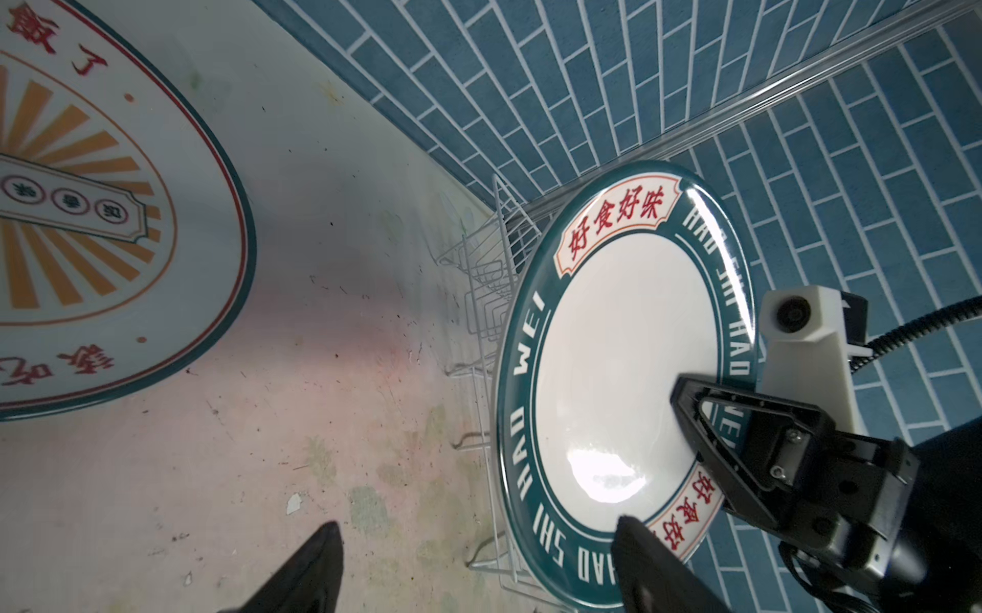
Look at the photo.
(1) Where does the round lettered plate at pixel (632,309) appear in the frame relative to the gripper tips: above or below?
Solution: Above.
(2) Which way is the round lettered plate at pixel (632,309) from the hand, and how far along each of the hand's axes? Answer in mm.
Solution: 72 mm right / 27 mm up / 83 mm forward.
